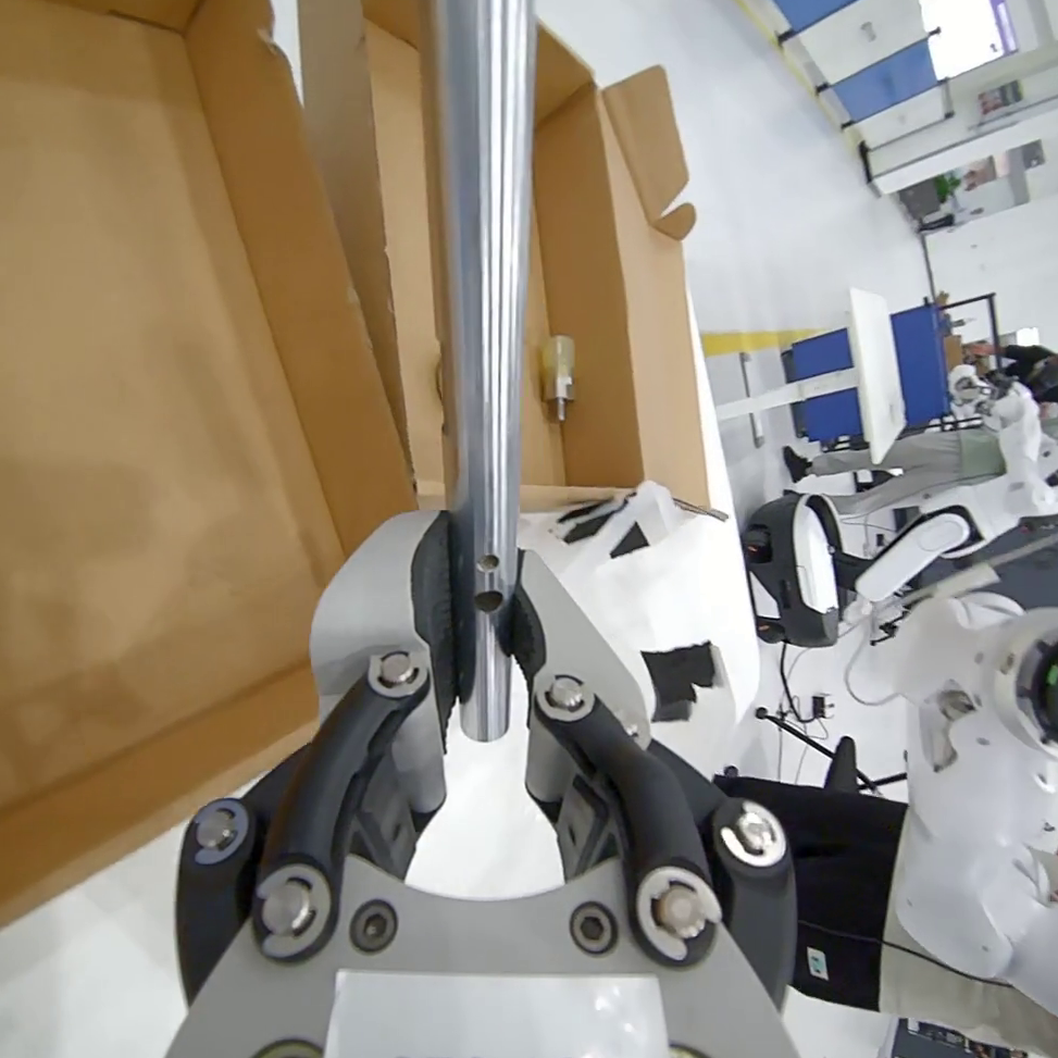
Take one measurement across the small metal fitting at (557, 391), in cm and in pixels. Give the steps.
True size ≈ 6.4 cm
Opposite edges: (557, 335), (557, 422)
Size in pixels = 422 - 335 = 87 px
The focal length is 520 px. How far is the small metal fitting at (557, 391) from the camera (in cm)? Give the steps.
Depth = focal length · true size / size in pixels = 520 · 6.4 / 87 = 38.3 cm
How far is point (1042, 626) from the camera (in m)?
0.249
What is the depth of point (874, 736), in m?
3.815
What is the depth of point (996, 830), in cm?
34.7
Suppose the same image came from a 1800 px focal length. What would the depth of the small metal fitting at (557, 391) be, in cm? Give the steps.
Depth = focal length · true size / size in pixels = 1800 · 6.4 / 87 = 132.4 cm
